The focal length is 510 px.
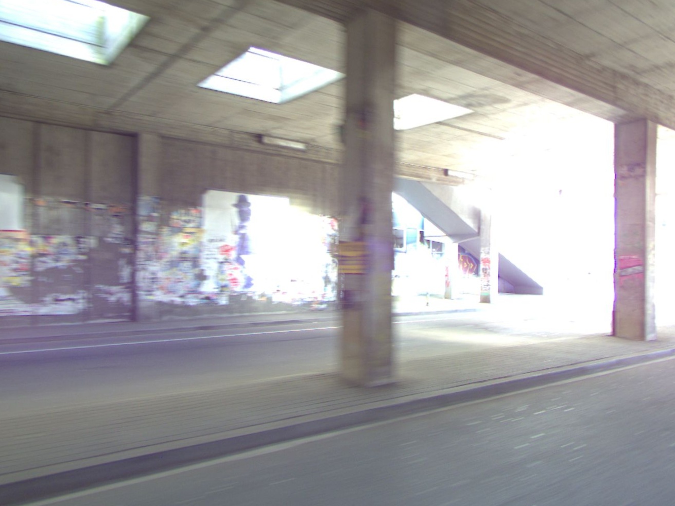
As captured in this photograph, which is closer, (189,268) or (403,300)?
(189,268)

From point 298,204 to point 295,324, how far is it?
4328mm

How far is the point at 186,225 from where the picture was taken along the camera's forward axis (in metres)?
13.0

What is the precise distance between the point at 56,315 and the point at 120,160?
151 inches

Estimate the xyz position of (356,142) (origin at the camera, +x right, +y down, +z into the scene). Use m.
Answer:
(0.20, -1.18, 5.72)

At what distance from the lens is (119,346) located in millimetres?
8573

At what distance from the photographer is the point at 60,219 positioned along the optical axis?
11102 mm

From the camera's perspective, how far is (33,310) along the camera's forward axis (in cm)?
1074

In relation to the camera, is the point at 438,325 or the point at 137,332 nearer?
the point at 137,332

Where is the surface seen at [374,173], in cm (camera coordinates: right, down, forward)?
(40, -85, 573)

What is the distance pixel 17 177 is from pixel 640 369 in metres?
12.1

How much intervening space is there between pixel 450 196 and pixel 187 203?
11253mm

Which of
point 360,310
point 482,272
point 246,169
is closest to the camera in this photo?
point 360,310

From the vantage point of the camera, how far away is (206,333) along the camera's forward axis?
1031cm

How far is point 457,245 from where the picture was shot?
2557 centimetres

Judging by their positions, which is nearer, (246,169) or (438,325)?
(438,325)

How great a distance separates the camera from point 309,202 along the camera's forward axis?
15.6 meters

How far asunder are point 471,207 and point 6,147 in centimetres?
1672

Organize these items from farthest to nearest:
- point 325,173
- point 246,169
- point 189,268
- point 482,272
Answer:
point 482,272
point 325,173
point 246,169
point 189,268

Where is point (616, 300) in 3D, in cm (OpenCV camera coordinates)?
(543, 90, 1048)

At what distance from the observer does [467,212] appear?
21.1 metres

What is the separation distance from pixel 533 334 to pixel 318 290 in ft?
22.5

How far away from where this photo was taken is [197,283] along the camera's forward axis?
13176 mm
